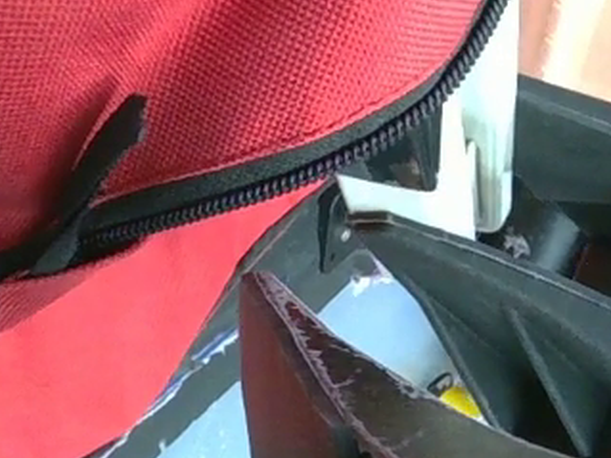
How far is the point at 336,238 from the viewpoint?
0.574 meters

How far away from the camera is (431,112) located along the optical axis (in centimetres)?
16.0

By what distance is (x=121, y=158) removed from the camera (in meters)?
0.152

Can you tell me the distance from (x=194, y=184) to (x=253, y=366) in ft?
0.141

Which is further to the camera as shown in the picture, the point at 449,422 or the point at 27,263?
the point at 27,263

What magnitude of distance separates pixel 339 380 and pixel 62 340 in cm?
17.6

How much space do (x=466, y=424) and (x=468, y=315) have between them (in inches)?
5.08

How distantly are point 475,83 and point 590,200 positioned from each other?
0.060m

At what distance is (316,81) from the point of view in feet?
0.492

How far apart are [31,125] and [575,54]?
14.73 inches

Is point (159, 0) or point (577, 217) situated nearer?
point (159, 0)

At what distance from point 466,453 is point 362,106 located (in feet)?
0.294

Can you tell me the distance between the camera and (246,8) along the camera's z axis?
14.3cm

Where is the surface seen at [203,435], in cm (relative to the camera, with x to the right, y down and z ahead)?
(-6.8, 13.3, 54.8)

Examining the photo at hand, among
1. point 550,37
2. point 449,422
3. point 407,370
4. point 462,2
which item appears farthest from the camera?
point 407,370

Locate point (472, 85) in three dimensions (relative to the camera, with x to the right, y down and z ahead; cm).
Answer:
(3.6, -3.2, 19.1)

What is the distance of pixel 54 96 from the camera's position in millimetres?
129

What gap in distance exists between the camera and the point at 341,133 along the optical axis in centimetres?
15.6

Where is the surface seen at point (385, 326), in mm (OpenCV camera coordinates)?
(68, 86, 783)

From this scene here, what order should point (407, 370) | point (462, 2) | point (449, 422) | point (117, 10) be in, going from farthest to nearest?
point (407, 370) > point (462, 2) > point (117, 10) > point (449, 422)

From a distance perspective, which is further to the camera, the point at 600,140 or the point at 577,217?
the point at 577,217

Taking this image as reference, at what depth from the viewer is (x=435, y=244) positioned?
19.8cm

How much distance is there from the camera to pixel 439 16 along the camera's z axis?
0.496 ft
